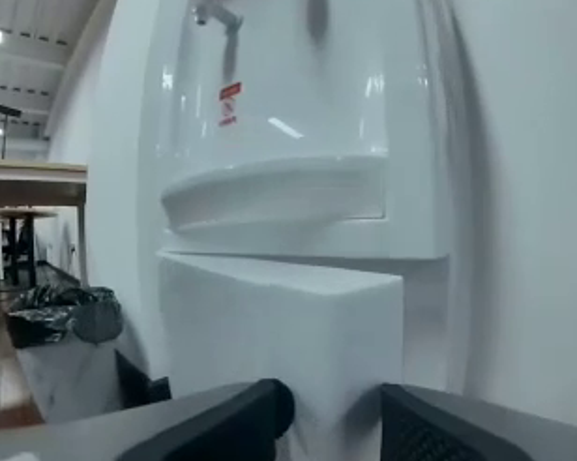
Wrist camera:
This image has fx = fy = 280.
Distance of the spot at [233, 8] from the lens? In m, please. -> roughly 0.276 meters
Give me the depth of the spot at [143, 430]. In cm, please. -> roughly 6.6 centimeters
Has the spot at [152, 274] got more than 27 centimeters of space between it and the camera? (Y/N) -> Y
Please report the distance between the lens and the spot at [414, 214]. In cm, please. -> roughly 14.1 centimeters
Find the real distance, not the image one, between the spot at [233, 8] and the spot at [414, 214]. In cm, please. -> roughly 30.4 centimeters
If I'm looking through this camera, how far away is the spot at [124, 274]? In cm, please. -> roughly 61.7 centimeters
